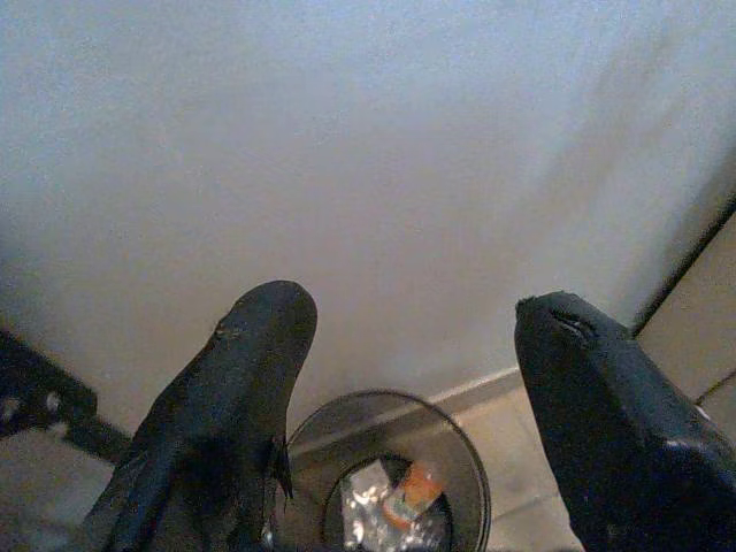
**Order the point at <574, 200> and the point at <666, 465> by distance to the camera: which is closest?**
point at <666, 465>

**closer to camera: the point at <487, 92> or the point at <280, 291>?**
point at <280, 291>

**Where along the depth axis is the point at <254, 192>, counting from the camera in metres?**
0.320

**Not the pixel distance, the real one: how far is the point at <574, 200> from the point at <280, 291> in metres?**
0.451

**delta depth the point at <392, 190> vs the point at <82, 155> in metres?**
0.119

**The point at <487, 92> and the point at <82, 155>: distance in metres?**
0.259

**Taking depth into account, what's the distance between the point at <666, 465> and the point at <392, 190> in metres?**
0.327

